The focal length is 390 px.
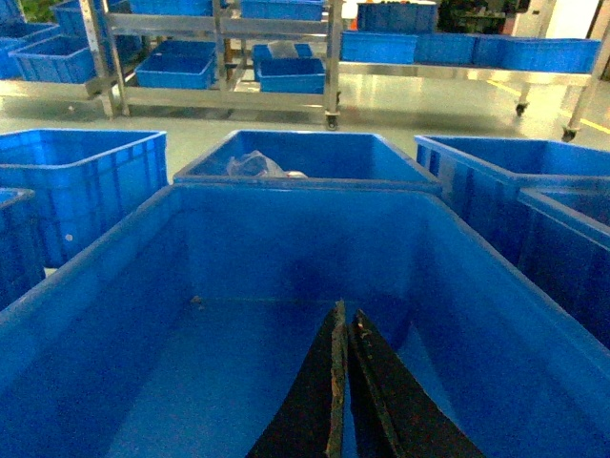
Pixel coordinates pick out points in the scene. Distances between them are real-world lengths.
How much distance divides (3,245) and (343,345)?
43.8cm

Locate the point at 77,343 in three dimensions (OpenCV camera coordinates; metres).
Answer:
(-0.158, 0.070, 0.257)

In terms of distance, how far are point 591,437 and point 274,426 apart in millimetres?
201

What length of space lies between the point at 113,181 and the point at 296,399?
69.5cm

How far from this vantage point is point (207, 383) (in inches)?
15.01

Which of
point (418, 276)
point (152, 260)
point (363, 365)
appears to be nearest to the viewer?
point (363, 365)

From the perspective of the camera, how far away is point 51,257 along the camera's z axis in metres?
0.574

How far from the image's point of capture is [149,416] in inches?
13.44

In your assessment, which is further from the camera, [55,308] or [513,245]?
[513,245]

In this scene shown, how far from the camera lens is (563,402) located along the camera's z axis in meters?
0.208

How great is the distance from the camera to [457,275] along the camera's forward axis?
13.80 inches

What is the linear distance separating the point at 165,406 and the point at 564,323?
32.8cm

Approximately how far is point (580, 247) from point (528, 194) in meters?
0.105

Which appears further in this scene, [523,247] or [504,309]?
[523,247]

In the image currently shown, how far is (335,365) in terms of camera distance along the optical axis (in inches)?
2.99

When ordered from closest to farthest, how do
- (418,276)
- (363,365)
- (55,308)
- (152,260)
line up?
(363,365) → (55,308) → (152,260) → (418,276)

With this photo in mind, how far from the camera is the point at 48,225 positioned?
0.556 m

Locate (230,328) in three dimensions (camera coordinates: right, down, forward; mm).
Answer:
(-99, 108, 457)

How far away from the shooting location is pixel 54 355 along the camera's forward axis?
23.3 centimetres

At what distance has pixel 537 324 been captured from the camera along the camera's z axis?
0.233 m

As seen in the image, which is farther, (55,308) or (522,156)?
(522,156)

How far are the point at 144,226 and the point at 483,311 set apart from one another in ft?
1.003

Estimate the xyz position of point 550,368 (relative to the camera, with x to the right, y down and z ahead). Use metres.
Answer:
(0.135, 0.075, 0.219)
